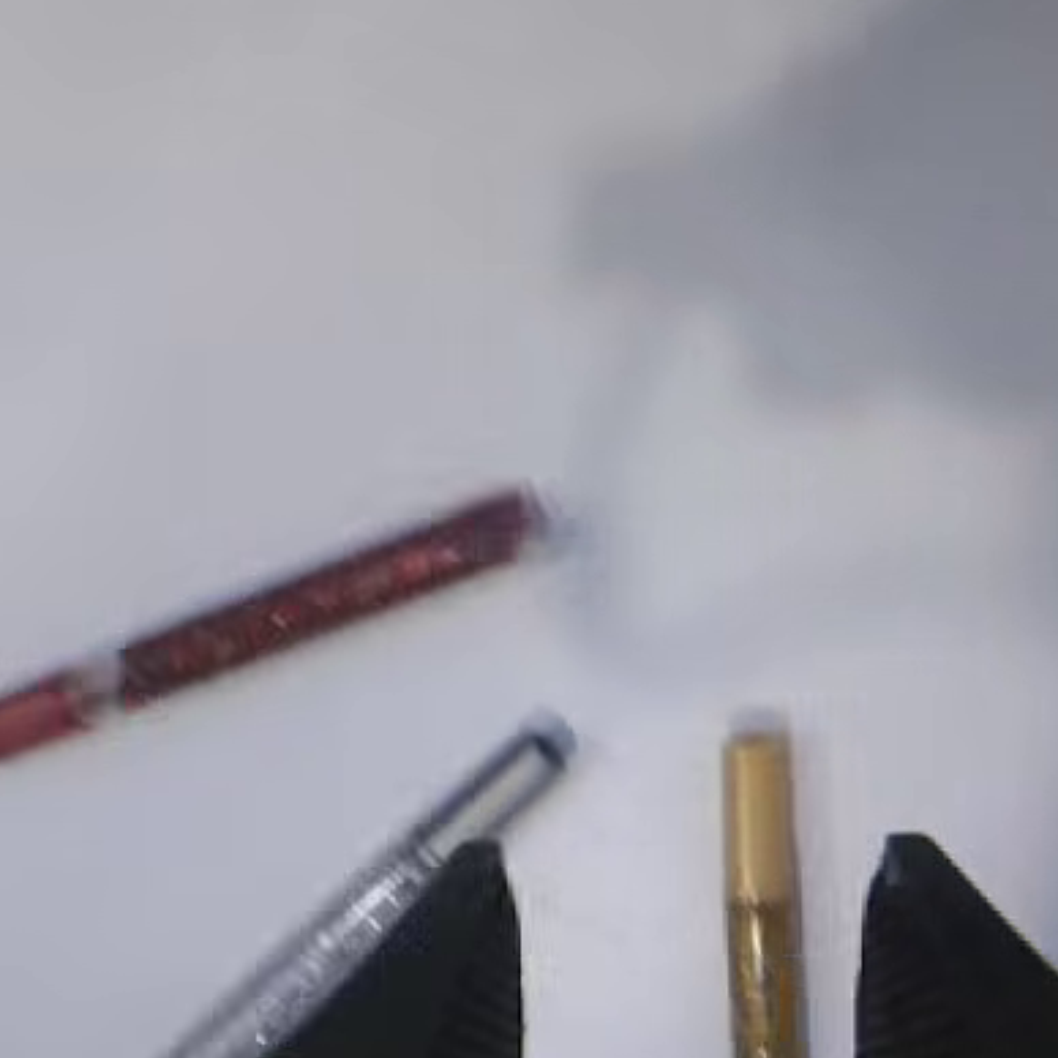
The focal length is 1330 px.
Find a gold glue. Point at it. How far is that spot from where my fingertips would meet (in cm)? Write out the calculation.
Where the fingertips would meet: at (684, 878), depth ≈ 12.1 cm
Gold glue: at (767, 1032), depth ≈ 26.3 cm
Forward = object depth − fingertip depth = 26.3 − 12.1 = 14.2 cm
Right of the fingertips ≈ 1.5 cm
Down from the fingertips ≈ 6.0 cm
Distance = √(forward² + right² + down²) = √(14.2² + 1.5² + 6.0²) = 15.5 cm
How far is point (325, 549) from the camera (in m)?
0.27
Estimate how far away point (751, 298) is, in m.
0.26
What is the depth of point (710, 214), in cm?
26.1
